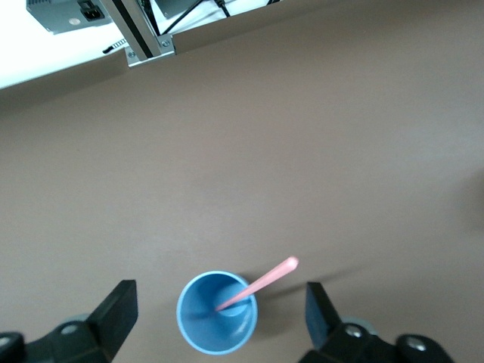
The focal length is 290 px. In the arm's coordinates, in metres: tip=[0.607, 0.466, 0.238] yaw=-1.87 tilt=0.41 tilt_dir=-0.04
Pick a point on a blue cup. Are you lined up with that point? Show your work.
Blue cup: pixel (217, 333)
Going straight down, the gripper lands at: (254, 276)
Offset right in the picture ≈ -0.040 m
Offset up in the picture ≈ -0.060 m
Picture right, in the arm's axes = (cos(yaw), sin(yaw)) = (cos(-1.87), sin(-1.87)) = (-0.295, -0.956)
Picture up, in the arm's axes = (-sin(yaw), cos(yaw)) = (0.956, -0.295)
Move = offset right × picture right + offset up × picture up = -0.040 × (-0.295, -0.956) + (-0.060) × (0.956, -0.295) = (-0.046, 0.056) m
Goal = tip + move = (0.607, 0.466) + (-0.046, 0.056) = (0.561, 0.522) m
Distance to move = √((-0.046)² + 0.056²) = 0.072 m
Lined up (within 0.02 m)? 0.072 ≥ 0.02, so no
